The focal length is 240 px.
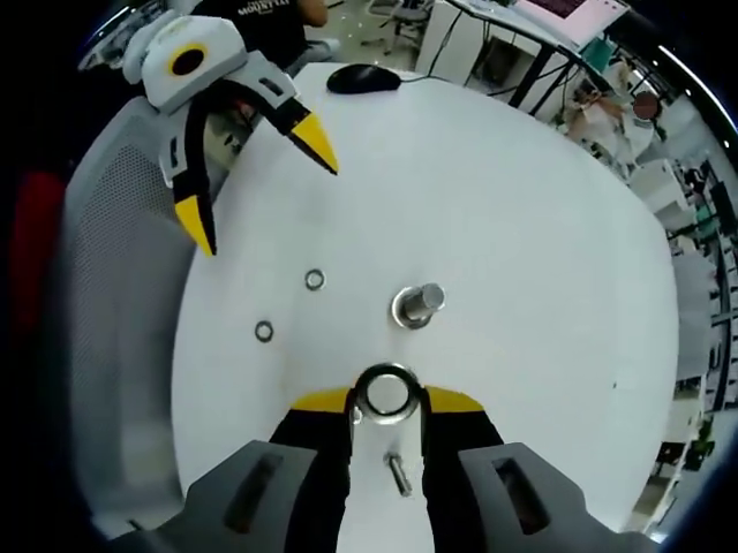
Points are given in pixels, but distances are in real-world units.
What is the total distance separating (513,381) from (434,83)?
0.462 m

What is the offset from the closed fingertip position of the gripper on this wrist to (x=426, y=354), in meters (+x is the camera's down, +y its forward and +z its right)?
(0.004, 0.085, 0.040)

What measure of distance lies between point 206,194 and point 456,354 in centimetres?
25.8

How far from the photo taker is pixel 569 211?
0.912ft

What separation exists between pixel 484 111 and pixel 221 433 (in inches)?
22.21

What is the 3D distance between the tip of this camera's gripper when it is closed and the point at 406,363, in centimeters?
8.5

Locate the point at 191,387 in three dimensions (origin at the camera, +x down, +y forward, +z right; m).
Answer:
(0.107, 0.176, -0.186)

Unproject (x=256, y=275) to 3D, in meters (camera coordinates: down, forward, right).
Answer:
(-0.005, 0.210, -0.113)

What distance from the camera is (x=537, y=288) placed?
0.787 feet

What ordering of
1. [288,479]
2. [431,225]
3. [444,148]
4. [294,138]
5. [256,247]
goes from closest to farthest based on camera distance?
[288,479]
[294,138]
[256,247]
[431,225]
[444,148]

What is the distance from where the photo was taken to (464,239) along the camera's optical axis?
0.241 metres

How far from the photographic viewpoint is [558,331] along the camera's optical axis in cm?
23.2

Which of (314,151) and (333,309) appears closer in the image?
(314,151)

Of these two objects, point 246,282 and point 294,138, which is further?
point 246,282

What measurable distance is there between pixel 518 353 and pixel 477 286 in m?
0.086

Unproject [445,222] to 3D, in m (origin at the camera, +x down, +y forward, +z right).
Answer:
(-0.061, 0.243, 0.071)

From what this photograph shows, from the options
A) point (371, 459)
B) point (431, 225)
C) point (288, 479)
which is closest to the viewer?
point (288, 479)

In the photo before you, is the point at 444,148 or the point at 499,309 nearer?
the point at 499,309

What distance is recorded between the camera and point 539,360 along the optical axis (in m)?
0.221

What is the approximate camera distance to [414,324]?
0.674 ft

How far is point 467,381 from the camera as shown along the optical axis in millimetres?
208

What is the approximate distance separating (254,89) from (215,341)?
0.723 feet

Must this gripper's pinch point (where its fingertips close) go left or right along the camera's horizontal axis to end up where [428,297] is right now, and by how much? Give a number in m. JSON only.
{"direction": "right", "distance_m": 0.028}

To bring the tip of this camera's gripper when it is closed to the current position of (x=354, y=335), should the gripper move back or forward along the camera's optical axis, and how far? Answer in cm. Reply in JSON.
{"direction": "forward", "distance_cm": 8.2}

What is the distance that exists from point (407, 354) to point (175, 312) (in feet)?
0.809

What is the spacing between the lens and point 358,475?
0.580 ft

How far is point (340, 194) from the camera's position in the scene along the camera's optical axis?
0.237 m
